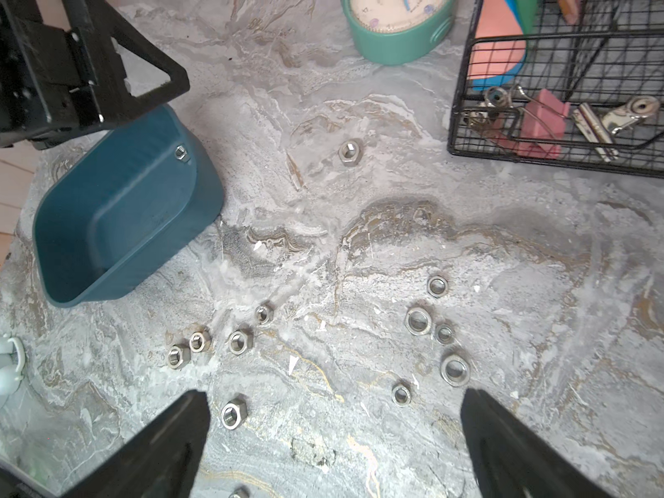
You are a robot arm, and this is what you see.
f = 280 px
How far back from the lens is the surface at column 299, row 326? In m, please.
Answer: Roughly 0.306 meters
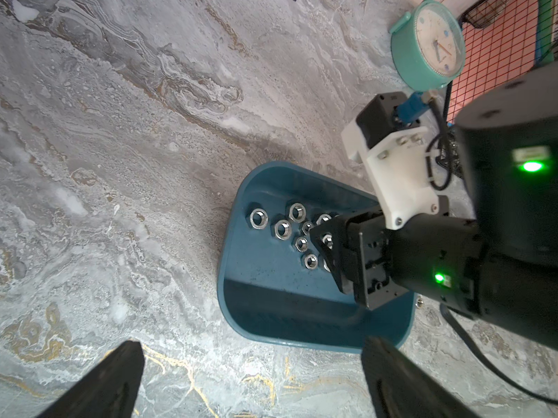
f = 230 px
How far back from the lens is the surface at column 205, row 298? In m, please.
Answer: Roughly 0.253 meters
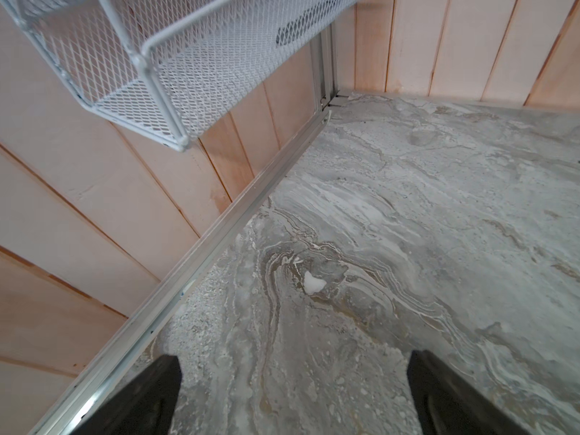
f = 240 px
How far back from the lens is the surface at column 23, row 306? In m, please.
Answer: Roughly 0.212 meters
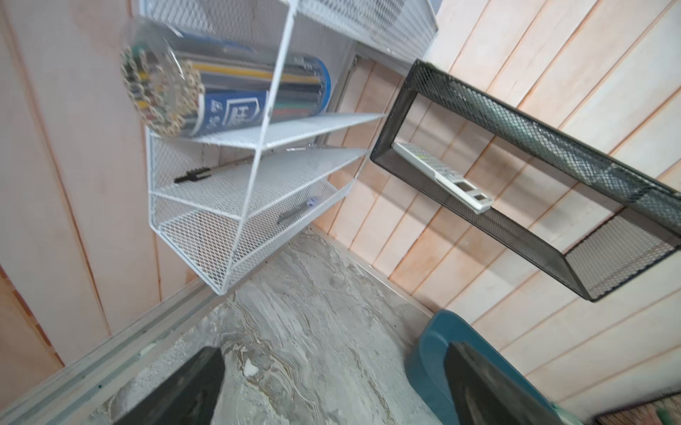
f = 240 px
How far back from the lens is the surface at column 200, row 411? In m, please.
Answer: Roughly 0.083 meters
